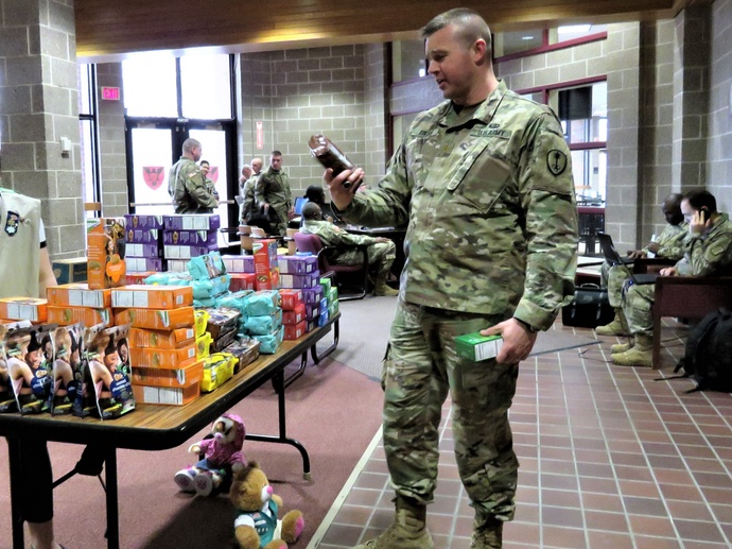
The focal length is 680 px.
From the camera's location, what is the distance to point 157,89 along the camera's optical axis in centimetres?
1109

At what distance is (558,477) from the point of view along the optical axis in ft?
10.0

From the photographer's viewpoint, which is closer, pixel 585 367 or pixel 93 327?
pixel 93 327

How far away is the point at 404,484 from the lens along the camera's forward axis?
7.52ft

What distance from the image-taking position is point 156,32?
7.06m

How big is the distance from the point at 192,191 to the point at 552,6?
13.4 ft

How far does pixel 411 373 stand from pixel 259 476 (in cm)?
71

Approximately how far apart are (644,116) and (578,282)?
205cm

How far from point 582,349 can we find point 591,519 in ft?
9.15

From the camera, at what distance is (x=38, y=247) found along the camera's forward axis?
2.41 metres

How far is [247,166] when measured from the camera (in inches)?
457

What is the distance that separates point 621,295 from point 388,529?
3719 mm

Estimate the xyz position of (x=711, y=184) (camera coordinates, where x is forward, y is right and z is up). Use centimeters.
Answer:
(604, 301, 79)

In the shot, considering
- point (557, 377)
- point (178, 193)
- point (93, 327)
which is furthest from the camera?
point (178, 193)

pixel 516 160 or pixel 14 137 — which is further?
pixel 14 137

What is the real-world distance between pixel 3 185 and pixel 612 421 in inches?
176

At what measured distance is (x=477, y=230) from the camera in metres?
2.07

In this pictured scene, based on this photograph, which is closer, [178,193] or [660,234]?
[660,234]

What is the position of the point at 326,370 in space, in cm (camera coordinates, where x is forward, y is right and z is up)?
(481, -28, -66)

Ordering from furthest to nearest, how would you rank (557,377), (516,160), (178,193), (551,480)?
(178,193) → (557,377) → (551,480) → (516,160)

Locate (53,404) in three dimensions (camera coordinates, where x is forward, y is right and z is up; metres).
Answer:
(1.73, -0.79, -0.33)

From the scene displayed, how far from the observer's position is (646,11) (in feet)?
19.9

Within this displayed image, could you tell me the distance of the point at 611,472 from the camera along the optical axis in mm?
3117
